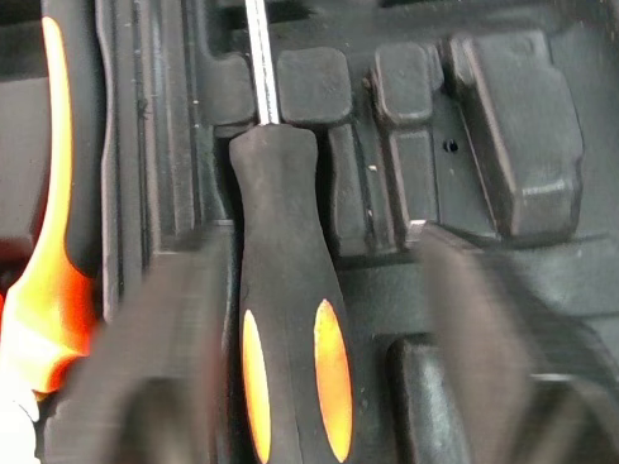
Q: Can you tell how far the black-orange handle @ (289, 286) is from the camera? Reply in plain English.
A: In camera coordinates, the black-orange handle @ (289, 286) has a depth of 10.4 cm.
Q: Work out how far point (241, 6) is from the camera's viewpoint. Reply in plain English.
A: Seen from the camera, point (241, 6) lies at a depth of 12.7 cm.
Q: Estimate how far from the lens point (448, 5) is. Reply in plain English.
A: Relative to the camera, point (448, 5) sits at a depth of 13.4 cm.
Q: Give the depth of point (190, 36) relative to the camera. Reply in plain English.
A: The z-distance from the camera to point (190, 36) is 11.6 cm.
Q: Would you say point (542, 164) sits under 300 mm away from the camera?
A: Yes.
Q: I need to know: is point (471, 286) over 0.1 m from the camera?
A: No.
